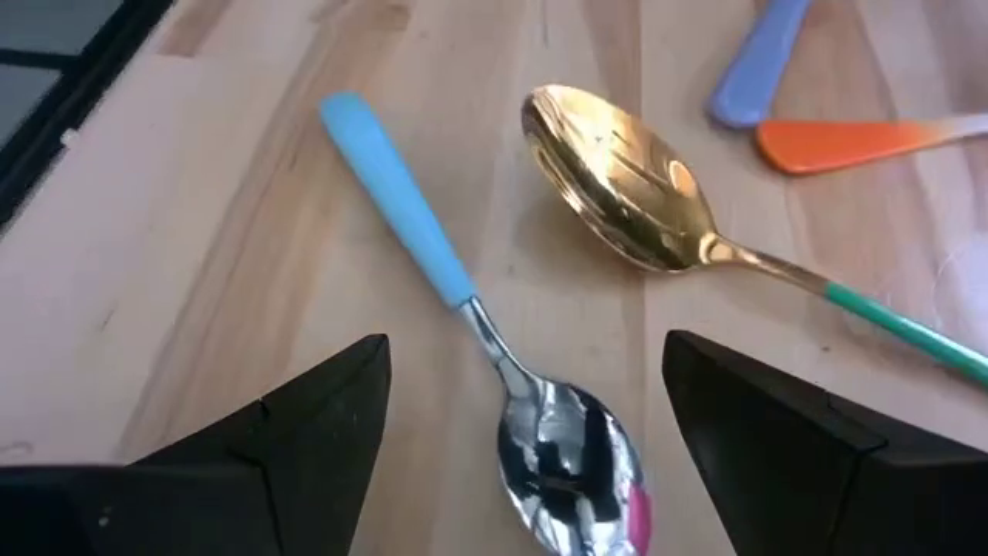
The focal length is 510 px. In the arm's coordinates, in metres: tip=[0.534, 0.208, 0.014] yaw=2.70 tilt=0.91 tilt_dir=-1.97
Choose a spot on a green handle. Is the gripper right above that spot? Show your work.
Green handle: pixel (911, 331)
Where the gripper would land: (538, 378)
Error right in the image ≈ 0.094 m
Error up in the image ≈ 0.012 m
Image right, in the arm's axes = (cos(yaw), sin(yaw)) = (cos(2.70), sin(2.70)) = (-0.904, 0.427)
Image up, in the arm's axes = (-sin(yaw), cos(yaw)) = (-0.427, -0.904)
Move = error right * image right + error up * image up = 0.094 * (-0.904, 0.427) + 0.012 * (-0.427, -0.904) = (-0.090, 0.029) m
New position = tip + move = (0.534, 0.208) + (-0.090, 0.029) = (0.444, 0.237) m
Distance to move = sqrt((-0.090)^2 + 0.029^2) = 0.095 m
Lined up (within 0.02 m)? 0.095 >= 0.02, so no
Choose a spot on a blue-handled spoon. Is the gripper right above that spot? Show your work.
Blue-handled spoon: pixel (463, 301)
Where the gripper would land: (538, 378)
Error right in the image ≈ -0.018 m
Error up in the image ≈ 0.020 m
Image right, in the arm's axes = (cos(yaw), sin(yaw)) = (cos(2.70), sin(2.70)) = (-0.904, 0.427)
Image up, in the arm's axes = (-sin(yaw), cos(yaw)) = (-0.427, -0.904)
Move = error right * image right + error up * image up = -0.018 * (-0.904, 0.427) + 0.020 * (-0.427, -0.904) = (0.008, -0.026) m
New position = tip + move = (0.534, 0.208) + (0.008, -0.026) = (0.542, 0.182) m
Distance to move = sqrt(0.008^2 + (-0.026)^2) = 0.027 m
Lined up (within 0.02 m)? 0.027 >= 0.02, so no
